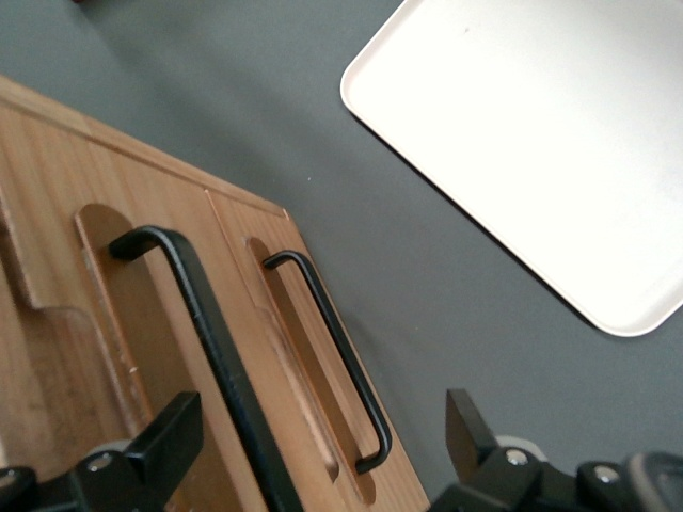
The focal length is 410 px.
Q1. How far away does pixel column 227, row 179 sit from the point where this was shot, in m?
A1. 0.484

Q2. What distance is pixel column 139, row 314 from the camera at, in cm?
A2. 17.3

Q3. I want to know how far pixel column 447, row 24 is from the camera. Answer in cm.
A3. 42.0

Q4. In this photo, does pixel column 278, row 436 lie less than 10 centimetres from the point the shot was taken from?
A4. no

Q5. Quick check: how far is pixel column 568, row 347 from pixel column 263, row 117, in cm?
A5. 40.0

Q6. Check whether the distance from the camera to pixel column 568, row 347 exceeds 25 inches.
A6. no

